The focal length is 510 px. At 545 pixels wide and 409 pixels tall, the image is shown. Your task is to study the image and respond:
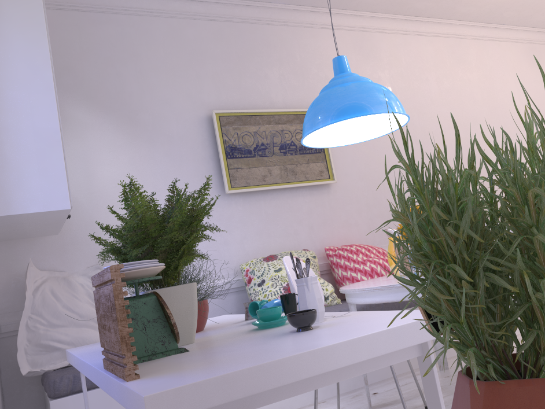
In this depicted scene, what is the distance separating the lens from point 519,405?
37 cm

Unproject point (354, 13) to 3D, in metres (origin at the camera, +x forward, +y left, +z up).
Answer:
(4.61, -0.74, 1.71)

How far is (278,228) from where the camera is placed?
391 centimetres

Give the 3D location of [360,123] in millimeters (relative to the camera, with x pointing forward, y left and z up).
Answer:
(2896, -495, 457)

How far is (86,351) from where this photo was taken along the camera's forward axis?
6.24ft

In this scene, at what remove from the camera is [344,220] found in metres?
4.19

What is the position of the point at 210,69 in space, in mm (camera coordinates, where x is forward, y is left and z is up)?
(3925, 474, 1032)

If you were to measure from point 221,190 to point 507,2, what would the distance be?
11.4 feet

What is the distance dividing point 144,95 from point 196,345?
2590 mm

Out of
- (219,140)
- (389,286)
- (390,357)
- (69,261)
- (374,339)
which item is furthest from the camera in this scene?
(219,140)

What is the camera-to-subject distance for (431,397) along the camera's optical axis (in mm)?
1226

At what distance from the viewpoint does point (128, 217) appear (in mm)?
1417

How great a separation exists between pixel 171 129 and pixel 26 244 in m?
1.23

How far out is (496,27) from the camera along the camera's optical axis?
5483 millimetres

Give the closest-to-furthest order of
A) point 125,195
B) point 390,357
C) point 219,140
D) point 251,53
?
point 390,357 → point 125,195 → point 219,140 → point 251,53

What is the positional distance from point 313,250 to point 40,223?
6.80 feet

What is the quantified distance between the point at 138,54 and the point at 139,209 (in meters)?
2.59

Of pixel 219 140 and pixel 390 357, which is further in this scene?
pixel 219 140

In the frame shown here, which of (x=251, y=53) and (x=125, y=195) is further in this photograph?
(x=251, y=53)

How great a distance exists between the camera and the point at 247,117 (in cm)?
391

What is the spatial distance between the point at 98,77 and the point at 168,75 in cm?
50

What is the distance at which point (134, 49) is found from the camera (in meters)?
3.69

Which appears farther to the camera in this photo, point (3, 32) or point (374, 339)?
point (3, 32)
